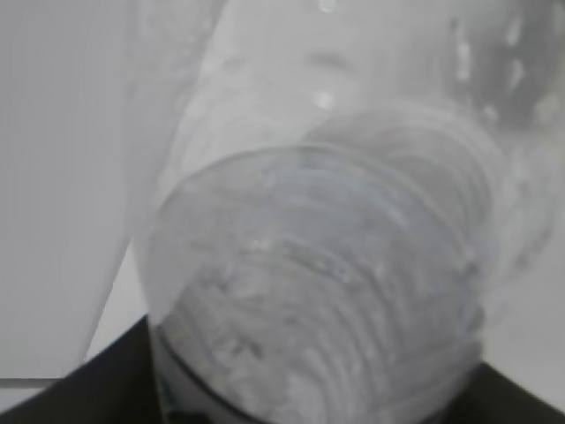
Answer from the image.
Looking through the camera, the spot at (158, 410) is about 0.09 metres away.
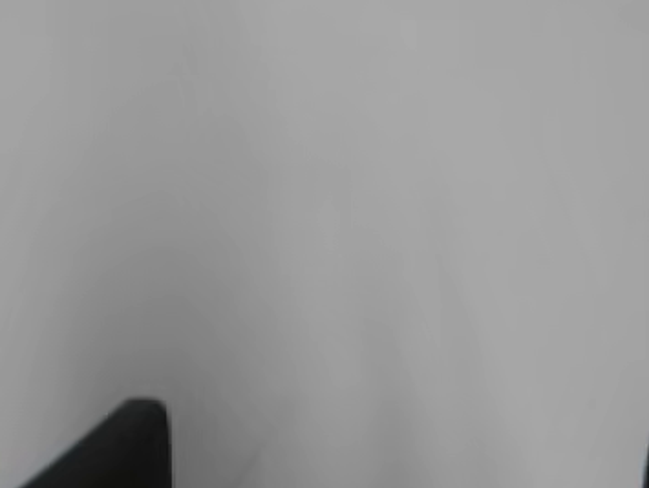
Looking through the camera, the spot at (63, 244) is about 0.35 metres away.
